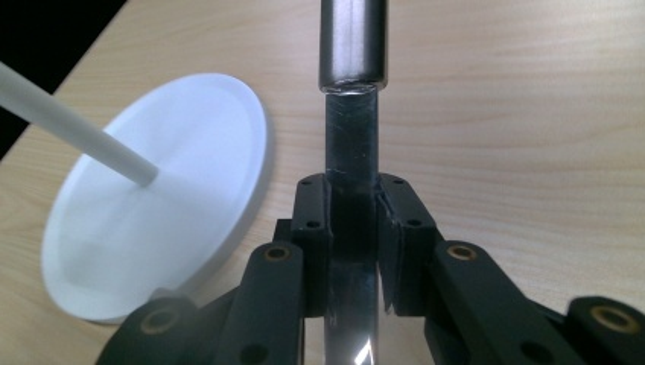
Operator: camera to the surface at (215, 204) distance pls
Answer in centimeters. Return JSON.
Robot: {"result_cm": 21.5}
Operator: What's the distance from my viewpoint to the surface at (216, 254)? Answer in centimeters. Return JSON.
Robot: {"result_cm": 19.7}
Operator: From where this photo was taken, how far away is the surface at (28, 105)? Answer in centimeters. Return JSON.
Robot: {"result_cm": 18.2}
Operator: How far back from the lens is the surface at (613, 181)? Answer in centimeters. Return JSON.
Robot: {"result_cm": 14.7}
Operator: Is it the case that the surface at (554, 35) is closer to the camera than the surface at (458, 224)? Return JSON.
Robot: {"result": false}
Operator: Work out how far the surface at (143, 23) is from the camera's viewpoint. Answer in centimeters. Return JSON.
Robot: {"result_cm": 42.7}
